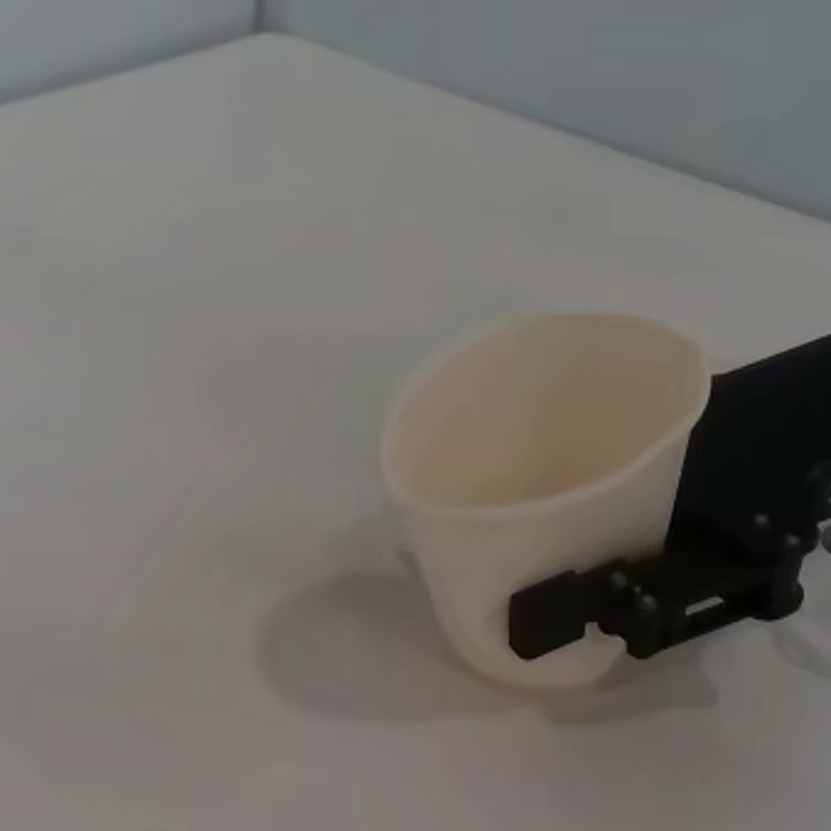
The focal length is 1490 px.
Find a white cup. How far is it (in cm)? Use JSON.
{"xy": [539, 441], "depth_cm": 39.9}
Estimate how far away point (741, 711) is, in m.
0.418
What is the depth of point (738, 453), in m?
0.378
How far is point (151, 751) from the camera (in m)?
0.346
